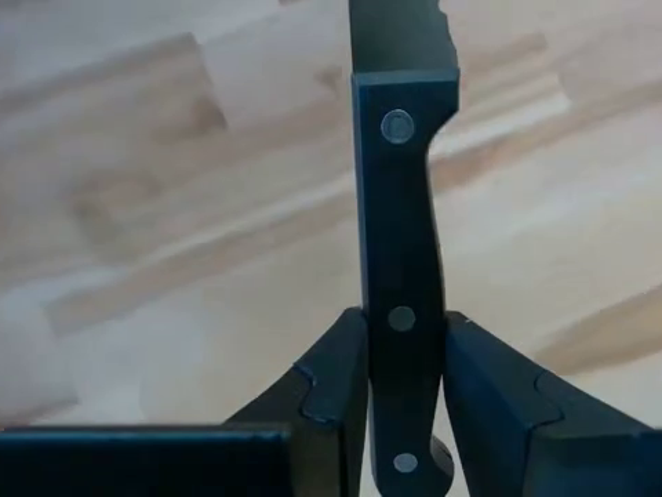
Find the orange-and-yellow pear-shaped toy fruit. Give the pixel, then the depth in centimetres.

Not visible.

What's the depth to the spot at pixel [265, 274] in centimetres?

20.0

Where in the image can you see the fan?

No fan visible.

From the viewpoint of this shot, is the spot at pixel [586, 158] under 10cm away?

No.

